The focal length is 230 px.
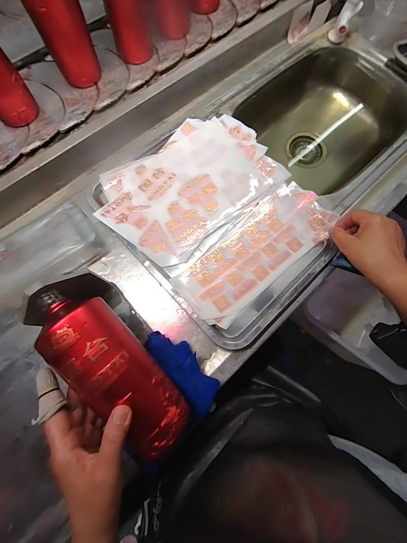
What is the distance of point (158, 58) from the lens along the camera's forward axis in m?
0.50

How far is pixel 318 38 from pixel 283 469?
882mm

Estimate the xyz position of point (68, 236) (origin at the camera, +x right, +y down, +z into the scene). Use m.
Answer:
(-0.217, -0.057, 0.376)

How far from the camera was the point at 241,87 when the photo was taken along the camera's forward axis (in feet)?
1.73

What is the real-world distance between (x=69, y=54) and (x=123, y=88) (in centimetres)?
9.9

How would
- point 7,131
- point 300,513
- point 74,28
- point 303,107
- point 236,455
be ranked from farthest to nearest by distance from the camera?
point 303,107
point 7,131
point 74,28
point 236,455
point 300,513

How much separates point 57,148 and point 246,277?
42.3 cm

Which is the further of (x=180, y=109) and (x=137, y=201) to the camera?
(x=180, y=109)

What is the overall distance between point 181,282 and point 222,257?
87mm

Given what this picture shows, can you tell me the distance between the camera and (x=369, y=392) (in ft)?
3.37

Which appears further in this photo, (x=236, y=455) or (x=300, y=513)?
(x=236, y=455)

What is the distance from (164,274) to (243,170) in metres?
0.25

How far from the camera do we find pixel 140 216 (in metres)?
0.43

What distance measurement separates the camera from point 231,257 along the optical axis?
41.4 cm

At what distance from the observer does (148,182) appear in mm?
446

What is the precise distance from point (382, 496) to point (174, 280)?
32.1cm

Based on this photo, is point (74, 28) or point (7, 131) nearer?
point (74, 28)

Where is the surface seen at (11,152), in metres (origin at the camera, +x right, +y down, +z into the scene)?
(-0.362, -0.225, 0.441)

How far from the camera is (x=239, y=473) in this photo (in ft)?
0.94

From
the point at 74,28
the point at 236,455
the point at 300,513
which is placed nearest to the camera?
the point at 300,513

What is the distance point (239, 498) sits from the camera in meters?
0.26

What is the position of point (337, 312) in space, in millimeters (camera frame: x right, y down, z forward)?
(647, 196, 1129)

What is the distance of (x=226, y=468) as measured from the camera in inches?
12.00
